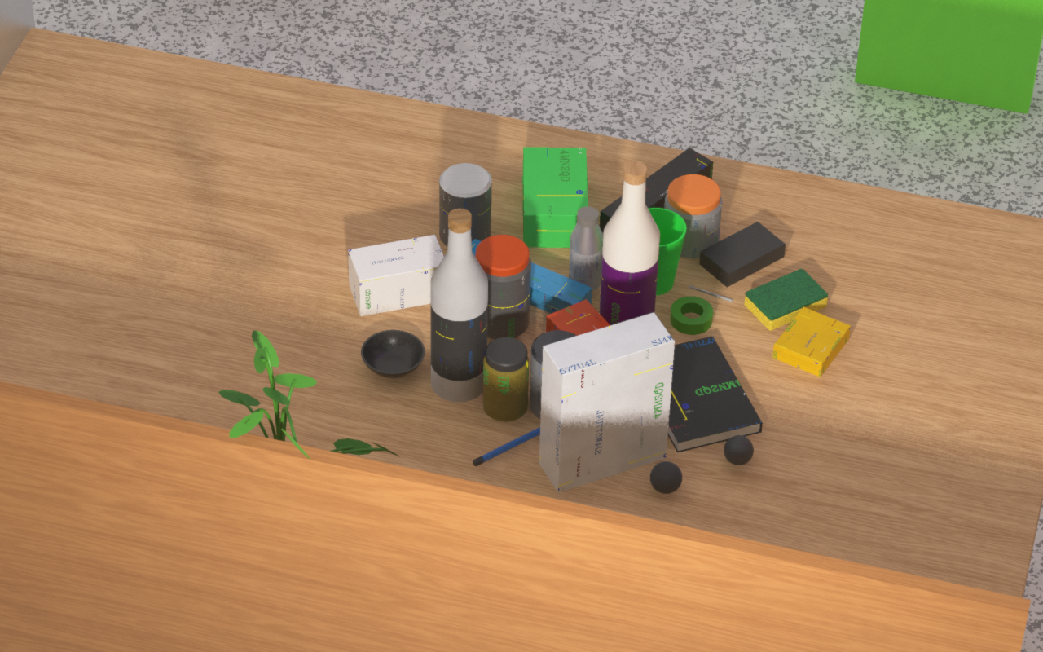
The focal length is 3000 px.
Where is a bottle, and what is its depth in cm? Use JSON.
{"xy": [630, 253], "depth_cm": 401.4}
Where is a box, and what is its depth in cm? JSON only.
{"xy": [811, 341], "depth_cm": 412.4}
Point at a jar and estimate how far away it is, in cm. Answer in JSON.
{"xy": [506, 284], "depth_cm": 407.6}
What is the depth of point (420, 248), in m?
4.187
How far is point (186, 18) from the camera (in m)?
5.785
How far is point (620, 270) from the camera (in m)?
4.039
